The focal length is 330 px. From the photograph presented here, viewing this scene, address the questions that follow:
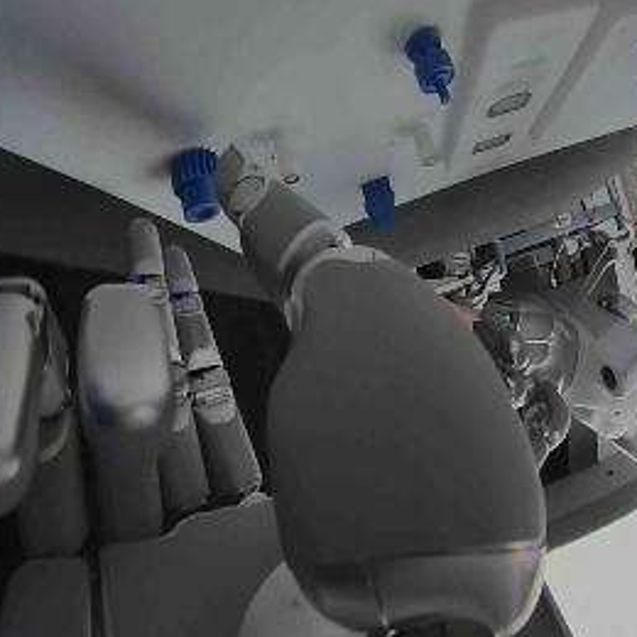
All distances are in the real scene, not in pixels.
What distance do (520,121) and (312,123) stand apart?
12.3cm

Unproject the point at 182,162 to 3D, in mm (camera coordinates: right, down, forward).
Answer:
(-52, -49, 115)

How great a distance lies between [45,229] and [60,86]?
88mm

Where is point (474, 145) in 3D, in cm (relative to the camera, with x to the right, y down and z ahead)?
(9.2, -7.8, 17.1)

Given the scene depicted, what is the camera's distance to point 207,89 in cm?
9.3

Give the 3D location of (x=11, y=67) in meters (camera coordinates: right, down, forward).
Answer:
(-0.078, -0.054, 0.050)

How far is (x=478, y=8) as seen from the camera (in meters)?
0.09

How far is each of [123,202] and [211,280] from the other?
0.17 metres

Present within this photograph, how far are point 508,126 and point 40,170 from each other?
226 millimetres

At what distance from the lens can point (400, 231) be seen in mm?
342

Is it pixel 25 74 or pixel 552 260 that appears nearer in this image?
pixel 25 74

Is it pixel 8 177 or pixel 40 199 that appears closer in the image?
pixel 8 177

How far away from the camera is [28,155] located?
0.08 metres

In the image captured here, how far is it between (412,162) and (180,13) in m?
0.16

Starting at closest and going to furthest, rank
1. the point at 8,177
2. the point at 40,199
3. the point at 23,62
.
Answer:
the point at 23,62, the point at 8,177, the point at 40,199

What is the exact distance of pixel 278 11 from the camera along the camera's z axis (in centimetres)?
7.5

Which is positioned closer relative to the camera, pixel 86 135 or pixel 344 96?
pixel 86 135

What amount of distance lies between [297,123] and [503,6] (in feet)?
0.29

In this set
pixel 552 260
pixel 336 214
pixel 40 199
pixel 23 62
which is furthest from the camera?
pixel 552 260

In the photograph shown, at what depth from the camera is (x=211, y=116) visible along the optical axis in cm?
10.5

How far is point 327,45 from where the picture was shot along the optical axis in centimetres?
9.3

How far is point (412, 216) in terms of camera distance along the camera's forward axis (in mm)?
306

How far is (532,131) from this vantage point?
18.0 cm
